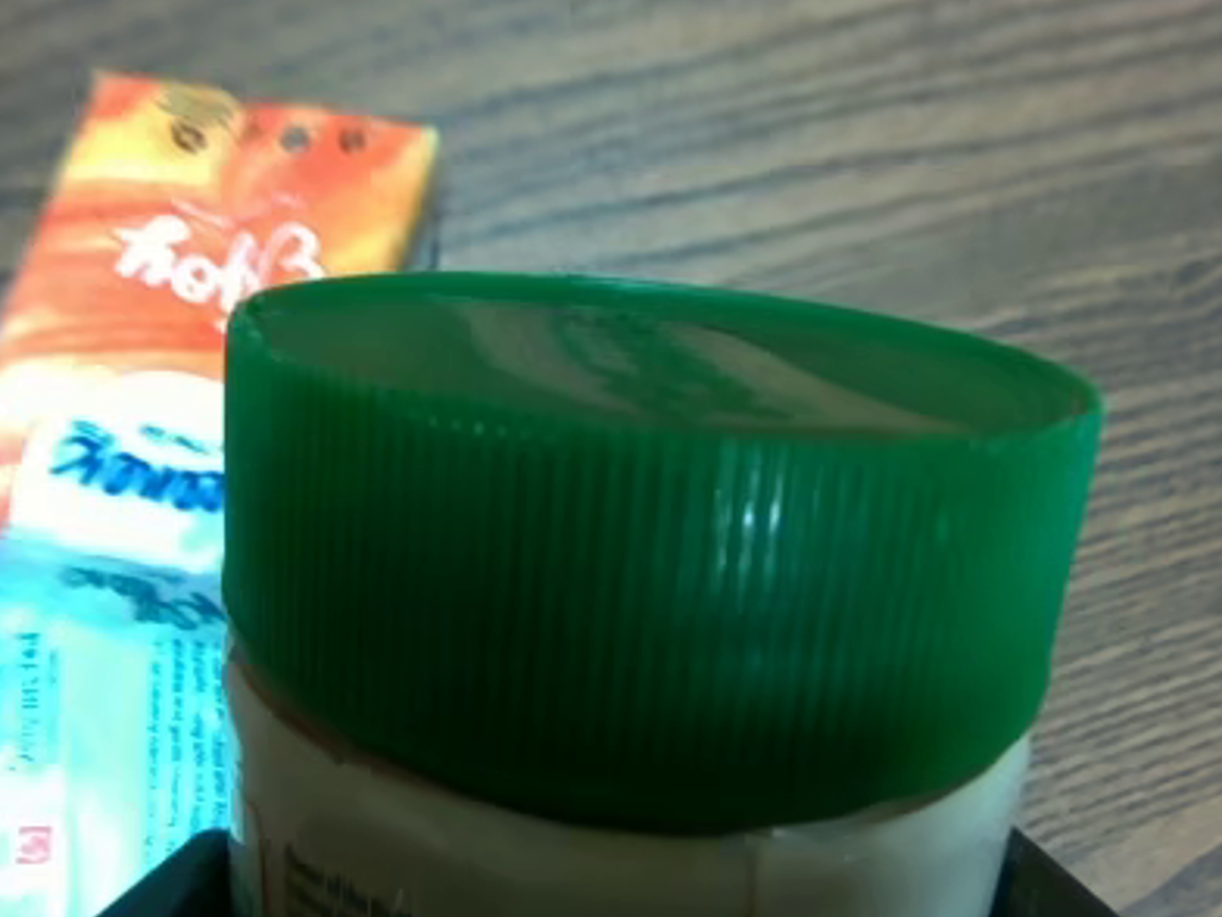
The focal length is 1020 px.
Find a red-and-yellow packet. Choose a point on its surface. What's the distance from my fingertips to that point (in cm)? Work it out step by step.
Where the fingertips would meet: at (564, 889), depth ≈ 9.5 cm
Red-and-yellow packet: at (229, 198), depth ≈ 14.0 cm
Ahead = object depth − fingertip depth = 14.0 − 9.5 = 4.5 cm
Right of the fingertips ≈ -4.7 cm
Down from the fingertips ≈ -8.0 cm
Straight-line distance = √(ahead² + right² + down²) = √(4.5² + (-4.7)² + (-8.0)²) = 10.3 cm
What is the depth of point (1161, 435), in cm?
17.8
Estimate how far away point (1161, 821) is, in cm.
17.6
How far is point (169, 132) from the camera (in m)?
0.142
